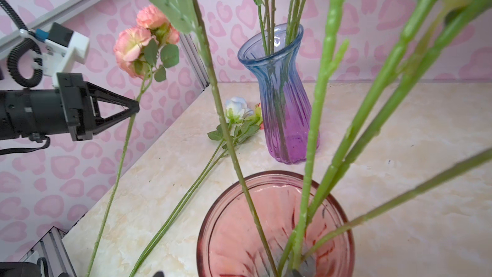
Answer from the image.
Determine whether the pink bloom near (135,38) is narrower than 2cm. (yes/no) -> no
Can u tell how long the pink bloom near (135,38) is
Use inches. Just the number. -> 2.5
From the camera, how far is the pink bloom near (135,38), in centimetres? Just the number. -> 33.3
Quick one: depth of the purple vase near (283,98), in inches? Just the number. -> 13.9
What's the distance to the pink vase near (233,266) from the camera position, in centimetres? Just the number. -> 15.4
